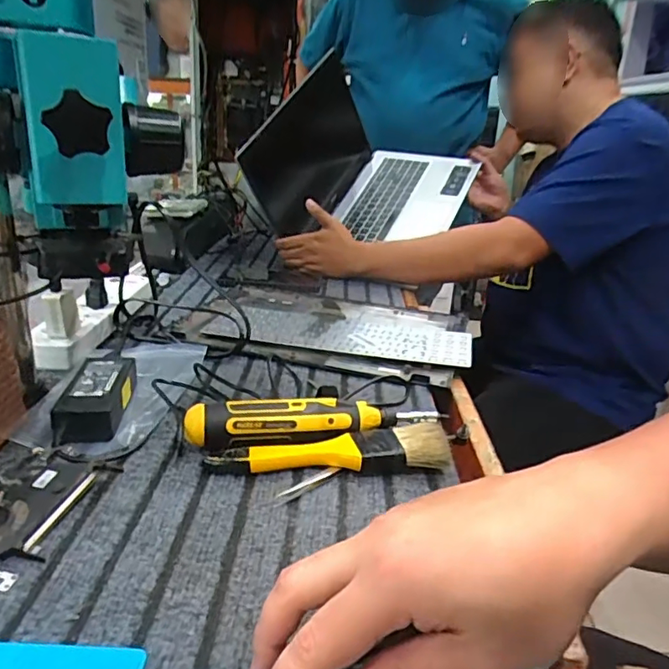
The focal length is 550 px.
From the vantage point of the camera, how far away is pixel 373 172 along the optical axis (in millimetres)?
1190

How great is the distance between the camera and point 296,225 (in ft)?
3.221

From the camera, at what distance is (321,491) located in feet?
1.359

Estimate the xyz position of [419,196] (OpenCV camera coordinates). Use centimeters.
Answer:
(16.3, -26.4, 106.0)

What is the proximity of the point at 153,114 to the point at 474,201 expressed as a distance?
2.856 feet

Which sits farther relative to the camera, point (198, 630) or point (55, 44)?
point (55, 44)

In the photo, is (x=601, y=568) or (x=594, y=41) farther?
(x=594, y=41)

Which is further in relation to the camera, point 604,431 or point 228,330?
point 604,431

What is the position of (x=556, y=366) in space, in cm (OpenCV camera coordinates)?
(41.2, 6.0, 102.9)

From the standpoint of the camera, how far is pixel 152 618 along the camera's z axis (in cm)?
30.6

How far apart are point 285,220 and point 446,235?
0.289 m

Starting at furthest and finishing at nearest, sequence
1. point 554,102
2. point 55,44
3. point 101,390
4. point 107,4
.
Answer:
point 554,102 > point 107,4 > point 101,390 > point 55,44

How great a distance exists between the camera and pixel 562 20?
1.021 m

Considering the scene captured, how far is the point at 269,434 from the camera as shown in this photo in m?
0.453

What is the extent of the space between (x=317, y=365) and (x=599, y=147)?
0.637m

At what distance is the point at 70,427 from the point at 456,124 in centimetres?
138.3

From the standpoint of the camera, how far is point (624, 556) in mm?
235

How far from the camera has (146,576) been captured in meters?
0.333

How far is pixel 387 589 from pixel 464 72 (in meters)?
1.446

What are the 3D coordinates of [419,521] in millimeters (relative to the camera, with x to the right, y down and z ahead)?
(38, 83, 245)

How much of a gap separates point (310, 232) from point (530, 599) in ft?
2.699

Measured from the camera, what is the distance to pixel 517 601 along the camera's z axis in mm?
217

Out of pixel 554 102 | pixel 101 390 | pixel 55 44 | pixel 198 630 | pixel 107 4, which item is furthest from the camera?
pixel 554 102
